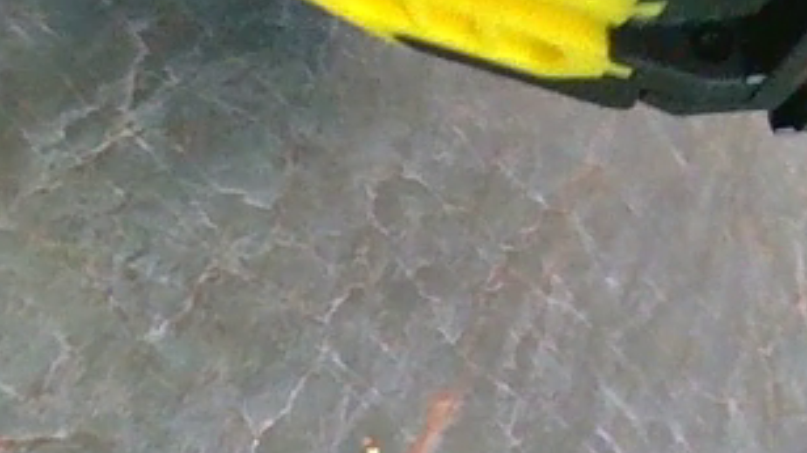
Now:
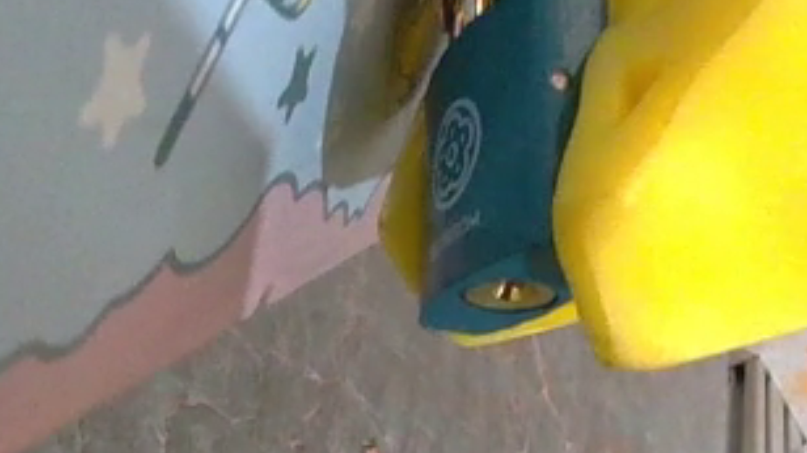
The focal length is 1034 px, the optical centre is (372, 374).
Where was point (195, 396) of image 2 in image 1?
[411, 173]
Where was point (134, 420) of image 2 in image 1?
[347, 170]
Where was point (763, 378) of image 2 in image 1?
out of view
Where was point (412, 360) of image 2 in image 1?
[651, 223]
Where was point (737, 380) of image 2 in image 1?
out of view
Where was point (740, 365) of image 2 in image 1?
out of view
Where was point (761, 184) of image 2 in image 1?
out of view
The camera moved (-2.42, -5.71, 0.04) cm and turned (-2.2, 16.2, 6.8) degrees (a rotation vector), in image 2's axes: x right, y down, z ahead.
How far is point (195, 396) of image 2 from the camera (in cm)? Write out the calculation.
Same point in image 1: (411, 173)
Lens distortion: small
Corrected for the turn = (411, 173) rotated by (2.2, -16.2, -6.8) degrees = (85, 138)
Shift in y = 138 - 396 = -258 px
Pixels from centre = 138 - 374 = -236 px
Depth = (focal length · move down - pixels from centre · move ahead) / shift = (1034 · (-5.71) - (-236) · 0.04) / (-258) = (-5904.14 - (-9.44)) / (-258) = -5894.7 / (-258) = 22.8 cm
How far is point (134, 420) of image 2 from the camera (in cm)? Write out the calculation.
Same point in image 1: (347, 170)
Lens distortion: small
Corrected for the turn = (347, 170) rotated by (2.2, -16.2, -6.8) degrees = (15, 139)
Shift in y = 139 - 420 = -281 px
Pixels from centre = 139 - 374 = -235 px
Depth = (focal length · move down - pixels from centre · move ahead) / shift = (1034 · (-5.71) - (-235) · 0.04) / (-281) = (-5904.14 - (-9.4)) / (-281) = -5894.74 / (-281) = 21.0 cm
